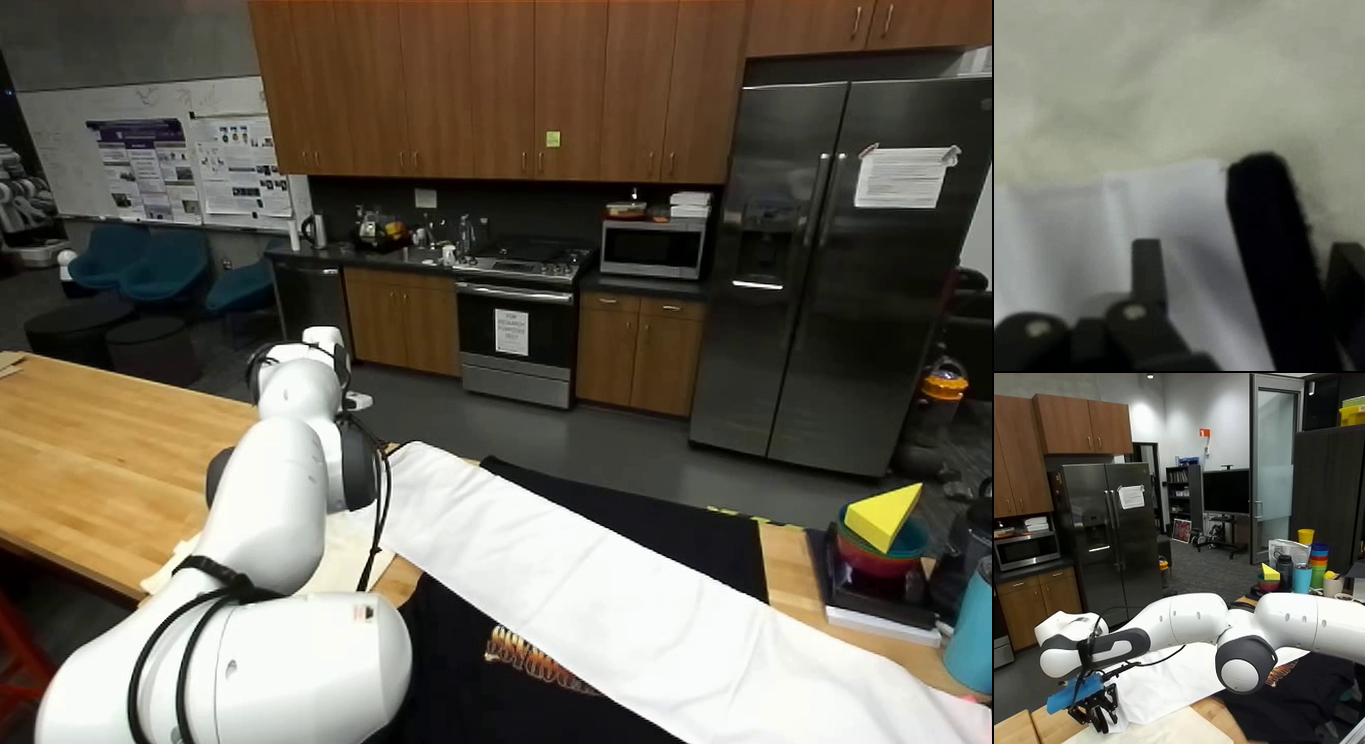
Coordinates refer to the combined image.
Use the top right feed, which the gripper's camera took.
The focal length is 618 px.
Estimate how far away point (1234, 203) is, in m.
0.165
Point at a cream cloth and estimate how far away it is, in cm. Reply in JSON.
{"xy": [1104, 55], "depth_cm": 17.7}
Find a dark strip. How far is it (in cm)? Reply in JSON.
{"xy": [1283, 283], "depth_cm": 15.8}
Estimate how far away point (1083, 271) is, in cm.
18.8
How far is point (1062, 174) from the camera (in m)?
0.187
